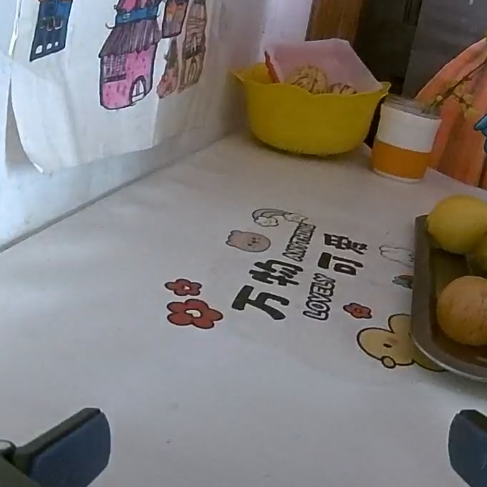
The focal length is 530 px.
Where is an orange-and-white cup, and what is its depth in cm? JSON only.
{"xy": [408, 129], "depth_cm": 65.7}
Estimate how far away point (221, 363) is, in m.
0.255
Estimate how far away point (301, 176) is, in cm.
61.3
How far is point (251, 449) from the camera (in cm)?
20.7
